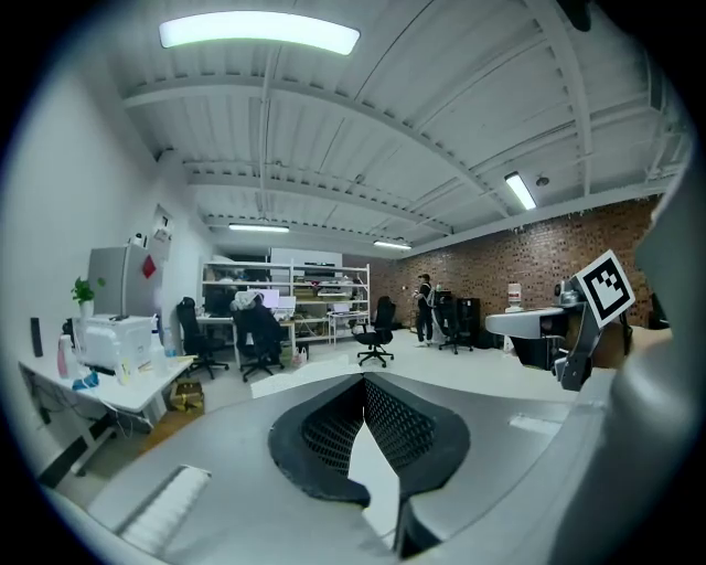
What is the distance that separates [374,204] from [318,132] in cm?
160.1

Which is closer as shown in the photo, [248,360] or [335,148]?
[335,148]

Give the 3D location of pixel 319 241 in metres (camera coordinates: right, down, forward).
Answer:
(-0.983, -1.194, 4.270)

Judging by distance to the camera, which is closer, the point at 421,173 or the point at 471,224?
the point at 421,173

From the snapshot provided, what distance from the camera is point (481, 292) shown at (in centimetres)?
316.9

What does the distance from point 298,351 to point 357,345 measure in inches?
56.82

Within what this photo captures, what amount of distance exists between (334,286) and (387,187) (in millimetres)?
2538

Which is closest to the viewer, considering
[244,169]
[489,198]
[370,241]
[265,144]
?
[265,144]

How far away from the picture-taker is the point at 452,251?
3804 millimetres

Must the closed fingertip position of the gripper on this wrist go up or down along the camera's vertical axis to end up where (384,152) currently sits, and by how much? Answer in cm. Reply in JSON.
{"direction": "up", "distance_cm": 167.1}

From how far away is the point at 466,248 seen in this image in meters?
3.483

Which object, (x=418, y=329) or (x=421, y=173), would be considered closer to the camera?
(x=421, y=173)

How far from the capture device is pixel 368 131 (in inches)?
54.52

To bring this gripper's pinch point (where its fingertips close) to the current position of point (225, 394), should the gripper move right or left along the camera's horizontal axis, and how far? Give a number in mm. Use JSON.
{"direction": "left", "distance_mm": 1482}

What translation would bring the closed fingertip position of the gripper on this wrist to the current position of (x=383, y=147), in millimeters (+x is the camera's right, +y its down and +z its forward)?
(307, -1678, 1488)

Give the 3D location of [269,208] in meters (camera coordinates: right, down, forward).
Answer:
(-1.688, -1.523, 2.852)

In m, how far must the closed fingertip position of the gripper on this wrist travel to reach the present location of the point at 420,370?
2.611

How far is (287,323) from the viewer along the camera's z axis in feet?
8.071

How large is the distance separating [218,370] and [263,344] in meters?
0.972

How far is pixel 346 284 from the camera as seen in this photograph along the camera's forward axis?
4.027 meters

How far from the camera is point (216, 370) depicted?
188.3 cm

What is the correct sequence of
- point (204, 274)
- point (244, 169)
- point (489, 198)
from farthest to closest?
point (204, 274) → point (489, 198) → point (244, 169)

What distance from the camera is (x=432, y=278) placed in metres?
4.361

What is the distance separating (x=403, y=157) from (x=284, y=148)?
4.753 feet

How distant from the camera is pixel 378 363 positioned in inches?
100.17

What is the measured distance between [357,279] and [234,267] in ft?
10.075

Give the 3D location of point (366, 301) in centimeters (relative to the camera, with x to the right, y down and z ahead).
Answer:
(27.0, 41.2, 427.3)
